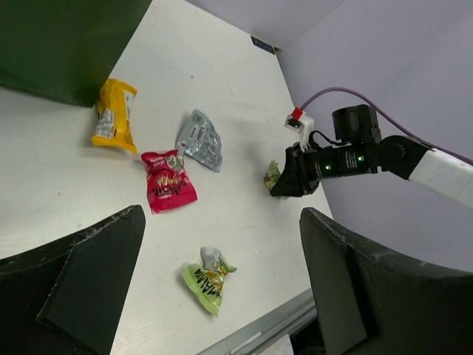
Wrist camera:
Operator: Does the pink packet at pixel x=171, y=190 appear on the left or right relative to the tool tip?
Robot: Left
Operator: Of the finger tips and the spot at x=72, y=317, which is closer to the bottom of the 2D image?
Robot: The spot at x=72, y=317
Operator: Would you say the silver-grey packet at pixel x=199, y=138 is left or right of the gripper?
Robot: Left
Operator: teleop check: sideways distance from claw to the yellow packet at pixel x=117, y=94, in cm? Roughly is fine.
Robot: 17 cm left
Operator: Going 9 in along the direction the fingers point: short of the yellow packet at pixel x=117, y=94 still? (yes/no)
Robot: Yes
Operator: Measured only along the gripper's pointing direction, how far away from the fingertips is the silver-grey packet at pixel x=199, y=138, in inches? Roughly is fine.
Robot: 12 in
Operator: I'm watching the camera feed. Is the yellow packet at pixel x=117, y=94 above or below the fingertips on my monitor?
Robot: Above
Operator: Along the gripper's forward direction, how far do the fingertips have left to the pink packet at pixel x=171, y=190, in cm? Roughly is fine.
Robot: 19 cm
